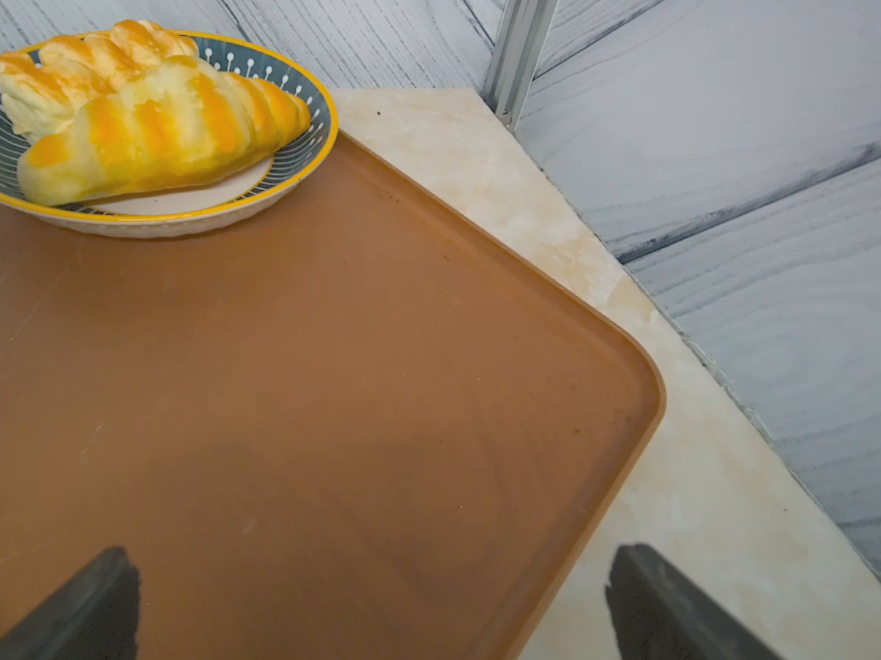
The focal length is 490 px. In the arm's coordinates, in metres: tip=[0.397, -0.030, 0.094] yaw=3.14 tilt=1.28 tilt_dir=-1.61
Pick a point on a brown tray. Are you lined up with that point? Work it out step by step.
Brown tray: at (313, 402)
Spot straight below the gripper: (347, 655)
Offset right in the picture ≈ -0.019 m
Offset up in the picture ≈ 0.080 m
Picture right, in the arm's axes = (cos(yaw), sin(yaw)) = (cos(3.14), sin(3.14)) = (-1.000, 0.002)
Picture up, in the arm's axes = (-sin(yaw), cos(yaw)) = (-0.002, -1.000)
Move = offset right * picture right + offset up * picture up = -0.019 * (-1.000, 0.002) + 0.080 * (-0.002, -1.000) = (0.019, -0.080) m
Goal = tip + move = (0.397, -0.030) + (0.019, -0.080) = (0.416, -0.110) m
Distance to move = sqrt(0.019^2 + (-0.080)^2) = 0.082 m
Lined up (within 0.02 m)? 0.082 >= 0.02, so no
